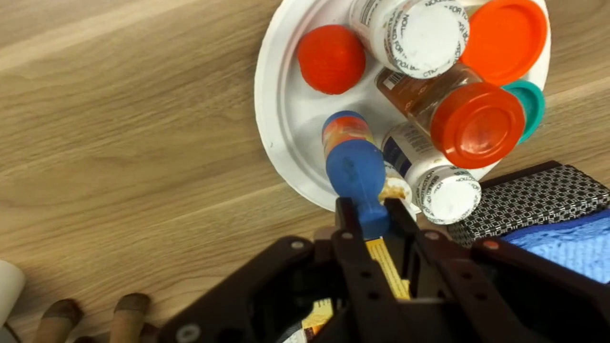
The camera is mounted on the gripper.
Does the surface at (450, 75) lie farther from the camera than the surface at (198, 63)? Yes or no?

No.

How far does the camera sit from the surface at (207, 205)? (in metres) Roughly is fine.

Approx. 0.31 m.

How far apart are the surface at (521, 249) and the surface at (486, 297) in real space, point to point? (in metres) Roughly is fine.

Approx. 0.04 m.

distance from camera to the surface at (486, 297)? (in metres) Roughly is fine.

Approx. 0.09 m.

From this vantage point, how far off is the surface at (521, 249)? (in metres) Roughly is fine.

Approx. 0.12 m.

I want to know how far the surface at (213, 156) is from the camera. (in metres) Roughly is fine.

Approx. 0.29 m.

